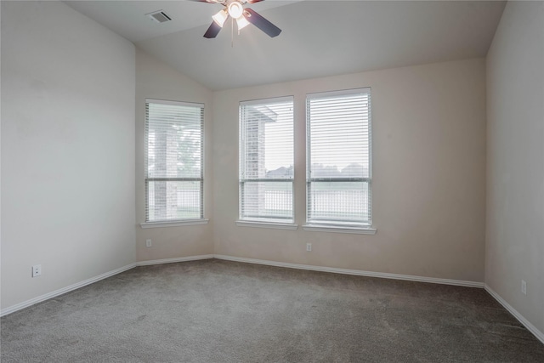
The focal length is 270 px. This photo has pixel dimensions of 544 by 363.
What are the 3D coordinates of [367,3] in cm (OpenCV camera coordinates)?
(99, -184, 278)

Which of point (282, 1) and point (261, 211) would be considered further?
point (261, 211)

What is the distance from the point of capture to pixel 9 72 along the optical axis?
2604 millimetres

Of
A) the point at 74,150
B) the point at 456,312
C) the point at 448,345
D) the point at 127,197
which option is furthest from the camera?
the point at 127,197

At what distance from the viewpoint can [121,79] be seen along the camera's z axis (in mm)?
3818

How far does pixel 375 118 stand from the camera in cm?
363

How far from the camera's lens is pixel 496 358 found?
197cm

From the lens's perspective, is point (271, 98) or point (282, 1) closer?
point (282, 1)

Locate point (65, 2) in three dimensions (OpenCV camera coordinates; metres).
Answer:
(-2.36, -2.05, 3.07)

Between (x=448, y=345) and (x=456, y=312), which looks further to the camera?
(x=456, y=312)

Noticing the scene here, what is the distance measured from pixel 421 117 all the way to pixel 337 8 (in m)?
1.68

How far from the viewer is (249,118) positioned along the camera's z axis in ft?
14.3

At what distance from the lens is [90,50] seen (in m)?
3.39

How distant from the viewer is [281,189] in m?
4.16

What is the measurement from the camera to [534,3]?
2.25m

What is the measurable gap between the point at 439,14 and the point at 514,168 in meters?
1.72

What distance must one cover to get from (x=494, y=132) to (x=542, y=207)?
3.84 ft

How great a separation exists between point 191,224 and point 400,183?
10.4ft

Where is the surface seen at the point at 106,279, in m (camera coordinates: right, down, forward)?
(-2.18, 1.29, 3.55)

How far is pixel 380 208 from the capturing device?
361 cm

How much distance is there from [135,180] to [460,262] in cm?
457

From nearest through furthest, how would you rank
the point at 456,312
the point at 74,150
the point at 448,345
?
the point at 448,345 → the point at 456,312 → the point at 74,150

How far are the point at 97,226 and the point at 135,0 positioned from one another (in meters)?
2.77
